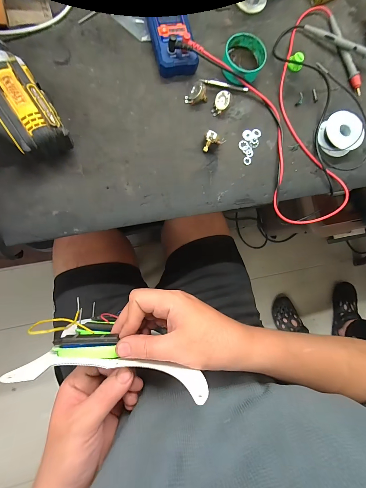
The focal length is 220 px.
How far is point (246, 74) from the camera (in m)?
0.324
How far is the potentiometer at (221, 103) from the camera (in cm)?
32.6
